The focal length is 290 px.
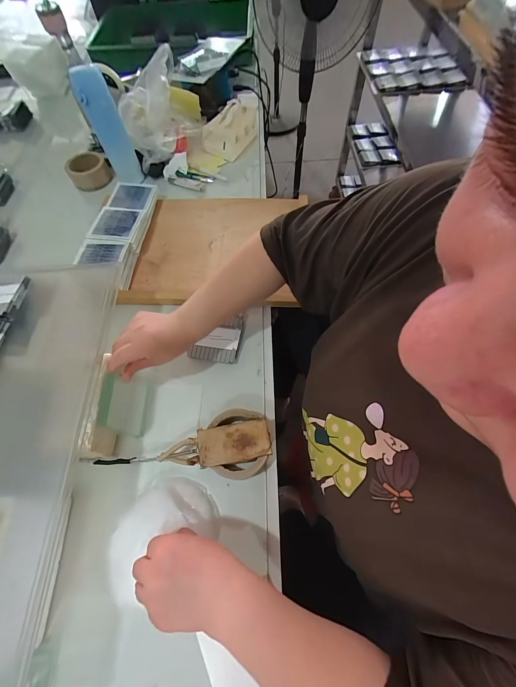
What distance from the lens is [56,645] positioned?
352mm

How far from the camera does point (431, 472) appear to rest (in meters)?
0.23

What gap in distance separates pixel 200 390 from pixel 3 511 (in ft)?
0.90

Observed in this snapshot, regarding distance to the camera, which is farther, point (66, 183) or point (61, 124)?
point (61, 124)

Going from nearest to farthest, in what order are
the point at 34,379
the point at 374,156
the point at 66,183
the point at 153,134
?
the point at 34,379 < the point at 153,134 < the point at 66,183 < the point at 374,156

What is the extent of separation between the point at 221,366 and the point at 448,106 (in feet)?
4.86

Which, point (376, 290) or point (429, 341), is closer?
point (429, 341)

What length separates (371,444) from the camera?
0.29 meters

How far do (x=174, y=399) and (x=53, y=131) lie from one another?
1.33 metres

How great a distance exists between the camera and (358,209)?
29.8cm

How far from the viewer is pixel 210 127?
782 mm

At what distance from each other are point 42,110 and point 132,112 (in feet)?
2.15

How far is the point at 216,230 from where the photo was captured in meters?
0.65

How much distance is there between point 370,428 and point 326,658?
20.0cm

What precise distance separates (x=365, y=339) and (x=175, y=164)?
2.408 feet

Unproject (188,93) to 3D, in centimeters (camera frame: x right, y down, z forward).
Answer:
(-19.1, -68.6, 79.5)

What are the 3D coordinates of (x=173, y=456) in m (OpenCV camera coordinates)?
(-0.121, 0.163, 0.417)

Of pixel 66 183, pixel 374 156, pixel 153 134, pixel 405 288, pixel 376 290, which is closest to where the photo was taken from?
pixel 405 288

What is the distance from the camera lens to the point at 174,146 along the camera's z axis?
0.75 m

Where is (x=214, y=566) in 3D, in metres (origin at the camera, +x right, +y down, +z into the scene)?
(-0.041, 0.214, 0.279)

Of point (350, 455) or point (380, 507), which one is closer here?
point (380, 507)

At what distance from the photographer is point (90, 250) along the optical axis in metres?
0.59

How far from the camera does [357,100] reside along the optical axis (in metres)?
1.53
